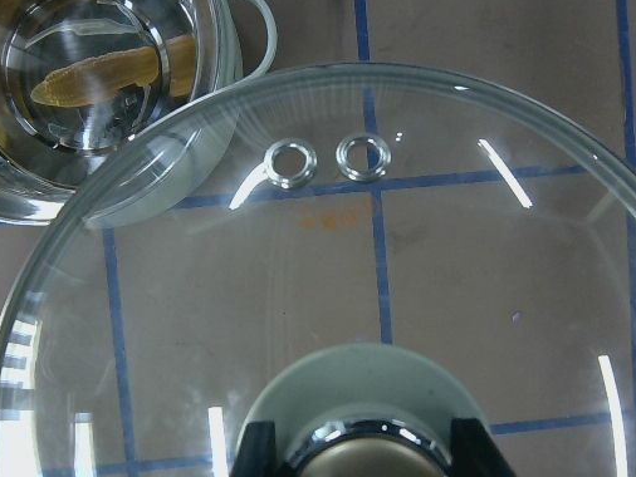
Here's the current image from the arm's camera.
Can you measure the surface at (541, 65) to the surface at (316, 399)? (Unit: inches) ~18.2 inches.
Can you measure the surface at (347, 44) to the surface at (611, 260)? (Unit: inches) ~11.3 inches.
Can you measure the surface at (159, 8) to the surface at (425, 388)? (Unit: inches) ~15.9 inches.
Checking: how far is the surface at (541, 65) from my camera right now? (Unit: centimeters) ~51.7 centimeters.
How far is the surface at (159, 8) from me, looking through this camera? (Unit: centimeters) ~45.2 centimeters.
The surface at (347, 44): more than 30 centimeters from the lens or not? Yes.
